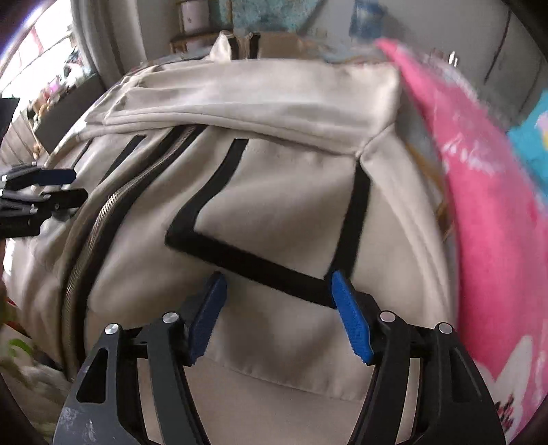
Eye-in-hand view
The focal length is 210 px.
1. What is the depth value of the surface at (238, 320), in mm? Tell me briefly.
The surface at (238, 320) lies at roughly 105 mm from the camera.
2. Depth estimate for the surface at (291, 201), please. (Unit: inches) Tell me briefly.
Seen from the camera, the surface at (291, 201) lies at a depth of 5.5 in.
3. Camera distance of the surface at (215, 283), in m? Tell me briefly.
Looking through the camera, the surface at (215, 283) is about 0.095 m away.
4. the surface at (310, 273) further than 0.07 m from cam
Yes.
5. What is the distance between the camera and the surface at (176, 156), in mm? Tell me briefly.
Measured from the camera, the surface at (176, 156) is 162 mm away.
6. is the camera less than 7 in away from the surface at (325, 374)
Yes.
